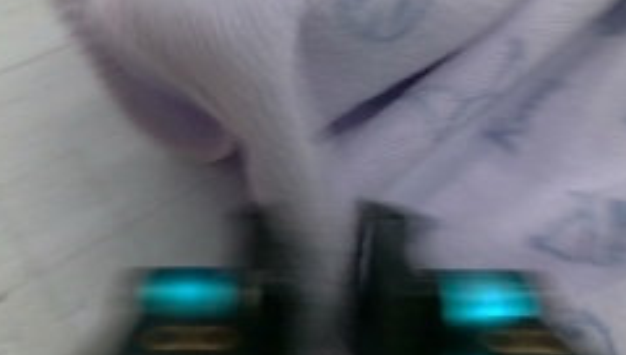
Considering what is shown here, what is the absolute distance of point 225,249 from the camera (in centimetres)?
11.5

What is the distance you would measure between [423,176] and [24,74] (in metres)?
0.10

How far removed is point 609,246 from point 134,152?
9.8 cm

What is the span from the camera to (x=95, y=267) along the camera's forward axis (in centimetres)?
10.9

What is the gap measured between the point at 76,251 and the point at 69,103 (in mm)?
41

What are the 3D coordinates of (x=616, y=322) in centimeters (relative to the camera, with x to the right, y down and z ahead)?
(5.0, 2.4, 9.6)

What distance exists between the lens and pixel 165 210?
119 mm

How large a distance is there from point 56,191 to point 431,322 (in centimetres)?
8.6

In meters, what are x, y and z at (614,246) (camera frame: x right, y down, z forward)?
(0.053, 0.012, 0.104)

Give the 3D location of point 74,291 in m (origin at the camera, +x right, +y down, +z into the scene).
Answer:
(-0.047, 0.022, 0.106)

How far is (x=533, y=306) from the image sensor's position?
0.236ft

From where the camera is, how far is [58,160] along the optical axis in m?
0.12

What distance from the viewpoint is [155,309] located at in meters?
0.07

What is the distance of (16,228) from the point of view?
0.11 m

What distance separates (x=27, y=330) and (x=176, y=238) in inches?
1.31

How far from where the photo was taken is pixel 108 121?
13.2 centimetres

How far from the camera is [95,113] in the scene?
0.435 feet

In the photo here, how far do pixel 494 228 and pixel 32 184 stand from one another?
0.10m
